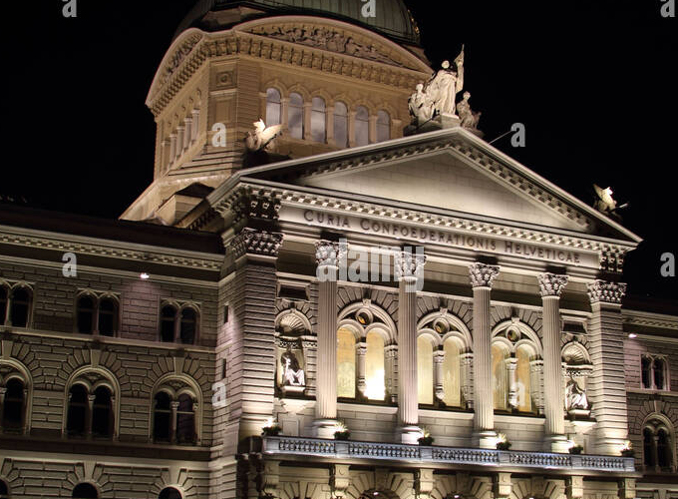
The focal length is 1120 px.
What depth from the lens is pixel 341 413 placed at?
152 ft

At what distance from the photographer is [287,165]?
46.7 meters

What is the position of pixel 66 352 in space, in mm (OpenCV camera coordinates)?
(-10746, 4076, 44280)

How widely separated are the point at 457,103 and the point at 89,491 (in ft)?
80.4

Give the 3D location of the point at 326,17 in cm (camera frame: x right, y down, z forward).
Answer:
(-65, -1232, 6045)

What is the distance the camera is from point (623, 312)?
56.7 meters

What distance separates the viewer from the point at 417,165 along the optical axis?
50.4 metres

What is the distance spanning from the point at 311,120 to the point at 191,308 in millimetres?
15602

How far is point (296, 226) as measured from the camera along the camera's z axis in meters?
46.9

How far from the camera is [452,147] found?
51.2 metres

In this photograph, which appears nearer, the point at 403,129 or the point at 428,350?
the point at 428,350

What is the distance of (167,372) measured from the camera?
151ft

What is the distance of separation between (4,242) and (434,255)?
18189 millimetres

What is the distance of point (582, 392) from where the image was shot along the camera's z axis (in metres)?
51.8

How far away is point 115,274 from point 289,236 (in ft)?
24.0

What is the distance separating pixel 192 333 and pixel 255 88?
1584cm

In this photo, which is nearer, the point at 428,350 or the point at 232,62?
the point at 428,350

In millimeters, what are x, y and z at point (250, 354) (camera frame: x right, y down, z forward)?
(-3487, 4160, 44199)

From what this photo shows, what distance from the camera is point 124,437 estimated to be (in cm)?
4459

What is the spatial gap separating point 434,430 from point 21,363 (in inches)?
682

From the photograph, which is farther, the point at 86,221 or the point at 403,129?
the point at 403,129
